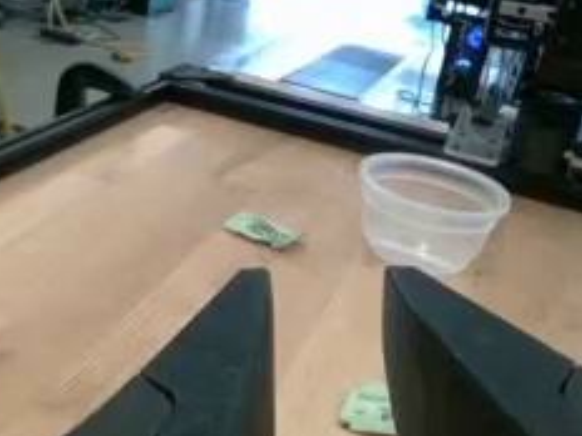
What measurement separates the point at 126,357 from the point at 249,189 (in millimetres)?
256

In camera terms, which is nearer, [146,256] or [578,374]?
[578,374]

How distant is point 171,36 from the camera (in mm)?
4337

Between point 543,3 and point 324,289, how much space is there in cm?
25.1

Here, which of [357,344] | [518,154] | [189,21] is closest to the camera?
[357,344]

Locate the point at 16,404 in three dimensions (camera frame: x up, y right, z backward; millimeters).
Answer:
(-84, -124, -368)

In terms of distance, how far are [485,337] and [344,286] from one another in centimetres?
44.7

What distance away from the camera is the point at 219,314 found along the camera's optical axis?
90 millimetres

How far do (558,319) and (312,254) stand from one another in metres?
0.17

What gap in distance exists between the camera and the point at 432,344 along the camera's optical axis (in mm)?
86

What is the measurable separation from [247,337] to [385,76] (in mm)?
4145

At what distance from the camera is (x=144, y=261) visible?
0.51 metres

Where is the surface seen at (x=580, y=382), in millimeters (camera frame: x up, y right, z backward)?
(-14, 26, -75)

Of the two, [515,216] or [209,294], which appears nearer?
[209,294]

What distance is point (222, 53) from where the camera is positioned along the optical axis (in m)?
4.09

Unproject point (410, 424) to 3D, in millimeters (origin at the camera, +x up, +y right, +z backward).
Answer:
(-24, 14, -96)

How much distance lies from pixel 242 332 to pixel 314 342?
383 millimetres

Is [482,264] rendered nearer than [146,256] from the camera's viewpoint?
No

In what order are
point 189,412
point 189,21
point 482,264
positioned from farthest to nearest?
point 189,21 > point 482,264 > point 189,412

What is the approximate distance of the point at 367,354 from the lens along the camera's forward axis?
1.519 ft

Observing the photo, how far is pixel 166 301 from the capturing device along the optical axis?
1.555 feet

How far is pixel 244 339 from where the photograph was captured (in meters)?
0.08

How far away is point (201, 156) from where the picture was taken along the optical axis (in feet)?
2.31
